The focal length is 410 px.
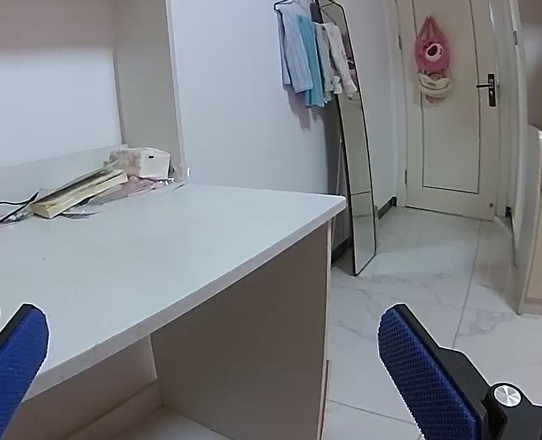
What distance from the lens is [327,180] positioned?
2148mm

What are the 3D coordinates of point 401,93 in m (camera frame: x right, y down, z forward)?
(1.071, -0.985, 3.038)

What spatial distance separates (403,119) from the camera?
3.101 meters

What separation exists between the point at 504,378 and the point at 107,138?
147.3cm

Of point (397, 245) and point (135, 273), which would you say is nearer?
point (135, 273)

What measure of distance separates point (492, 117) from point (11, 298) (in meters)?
3.071

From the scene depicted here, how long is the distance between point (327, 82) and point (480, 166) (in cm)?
169.3

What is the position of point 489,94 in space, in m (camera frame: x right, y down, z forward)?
(1.633, -0.869, 2.578)

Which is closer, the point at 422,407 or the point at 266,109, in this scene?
the point at 422,407

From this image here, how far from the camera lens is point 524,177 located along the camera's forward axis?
2170 mm

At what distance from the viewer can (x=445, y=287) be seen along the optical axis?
188.0cm

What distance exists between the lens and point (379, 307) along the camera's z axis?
69.53 inches

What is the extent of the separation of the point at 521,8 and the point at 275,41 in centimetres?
135.0

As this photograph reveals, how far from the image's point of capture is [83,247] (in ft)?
1.740

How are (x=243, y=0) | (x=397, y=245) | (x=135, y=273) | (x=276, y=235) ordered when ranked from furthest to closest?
(x=397, y=245)
(x=243, y=0)
(x=276, y=235)
(x=135, y=273)

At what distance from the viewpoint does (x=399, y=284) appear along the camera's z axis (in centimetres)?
198.2

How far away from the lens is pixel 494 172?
2.737 meters

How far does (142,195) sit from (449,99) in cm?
269.7

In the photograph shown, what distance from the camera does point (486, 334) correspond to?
1456mm

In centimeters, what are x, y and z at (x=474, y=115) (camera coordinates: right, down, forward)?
(154.3, -74.3, 270.6)

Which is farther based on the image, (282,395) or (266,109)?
(266,109)

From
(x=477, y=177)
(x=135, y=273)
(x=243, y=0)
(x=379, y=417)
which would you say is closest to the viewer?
(x=135, y=273)

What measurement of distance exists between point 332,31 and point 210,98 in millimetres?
855
